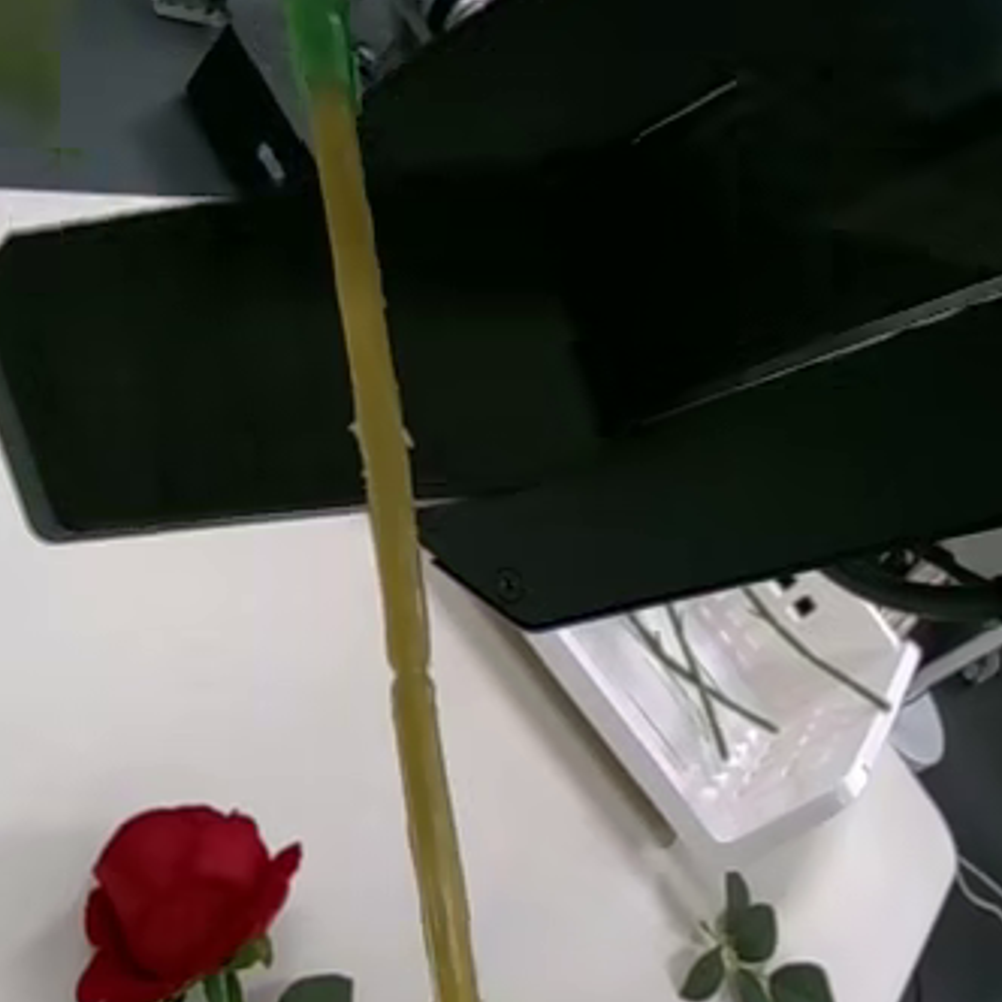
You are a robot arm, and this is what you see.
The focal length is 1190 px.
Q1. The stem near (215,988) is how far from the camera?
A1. 0.461 meters, roughly.

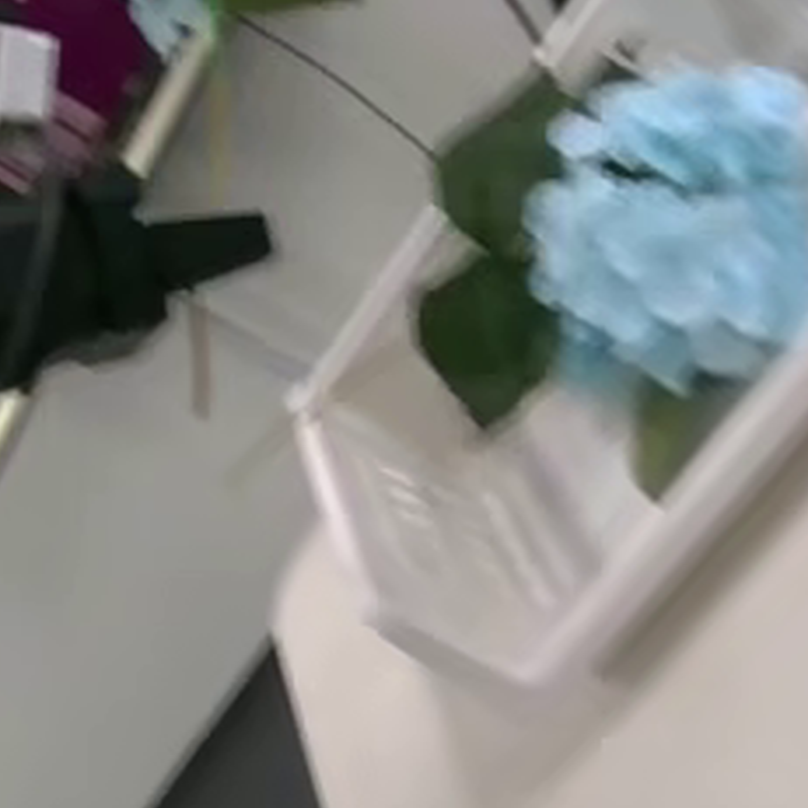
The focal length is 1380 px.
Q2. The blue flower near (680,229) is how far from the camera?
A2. 0.628 meters, roughly.

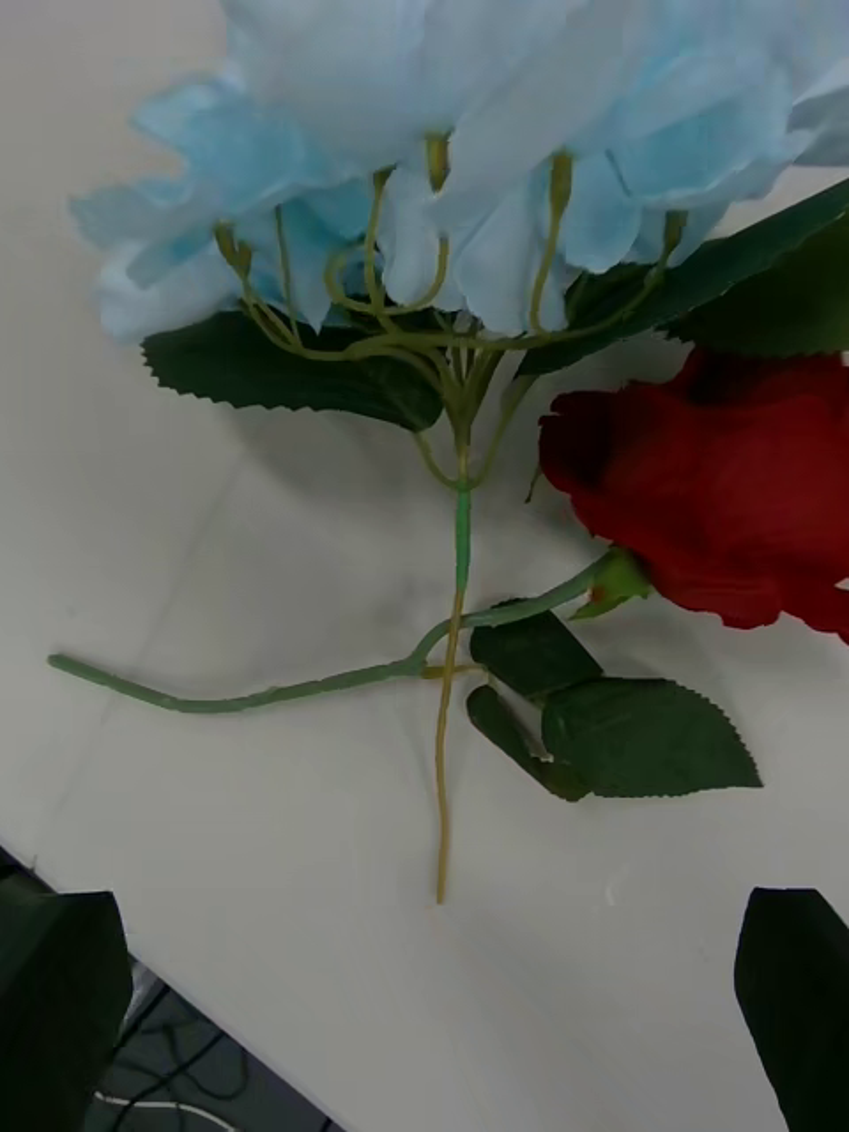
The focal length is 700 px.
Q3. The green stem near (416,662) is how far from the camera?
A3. 0.247 meters, roughly.

